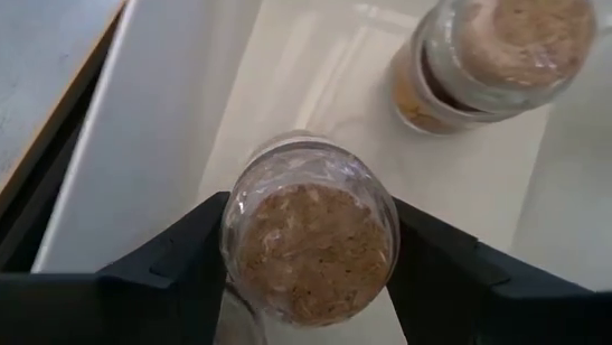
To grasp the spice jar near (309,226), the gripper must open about 38 millimetres.
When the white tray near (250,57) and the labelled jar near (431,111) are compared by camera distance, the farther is the white tray.
